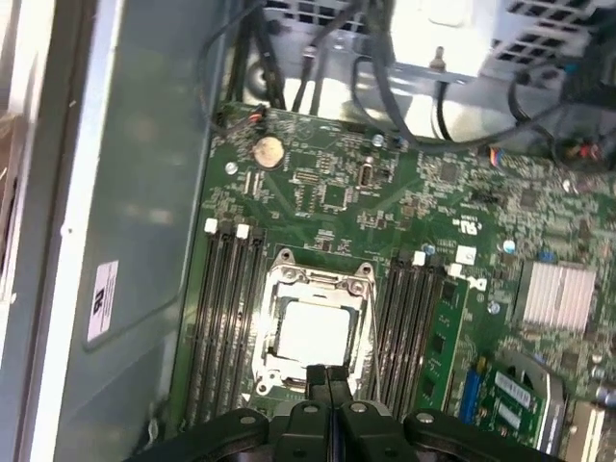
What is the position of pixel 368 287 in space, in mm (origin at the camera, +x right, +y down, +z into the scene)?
(42, 35, 259)

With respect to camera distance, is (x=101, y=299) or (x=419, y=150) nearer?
(x=101, y=299)

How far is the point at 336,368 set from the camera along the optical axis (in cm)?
15.3

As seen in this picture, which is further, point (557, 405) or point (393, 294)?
point (393, 294)

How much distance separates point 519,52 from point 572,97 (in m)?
0.060

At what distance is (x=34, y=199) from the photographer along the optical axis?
0.358 feet

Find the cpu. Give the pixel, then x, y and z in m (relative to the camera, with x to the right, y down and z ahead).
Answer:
[314, 332], at (0.006, 0.065, 0.255)

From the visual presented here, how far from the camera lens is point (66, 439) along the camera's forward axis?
0.139m

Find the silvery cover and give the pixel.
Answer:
(323, 282)

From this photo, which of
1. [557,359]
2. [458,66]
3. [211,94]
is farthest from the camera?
[557,359]

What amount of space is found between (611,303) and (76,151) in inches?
12.92

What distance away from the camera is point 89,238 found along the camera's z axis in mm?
114

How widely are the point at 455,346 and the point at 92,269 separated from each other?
199mm

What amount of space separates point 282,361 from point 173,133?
15.9 centimetres

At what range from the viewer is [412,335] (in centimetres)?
26.0

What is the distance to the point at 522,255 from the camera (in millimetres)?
262

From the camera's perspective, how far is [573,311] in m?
0.254

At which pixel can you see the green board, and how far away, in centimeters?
[337,192], 25.9 centimeters

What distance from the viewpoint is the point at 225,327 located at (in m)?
0.259

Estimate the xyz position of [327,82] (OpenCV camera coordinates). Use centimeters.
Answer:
(1.6, -10.9, 27.0)
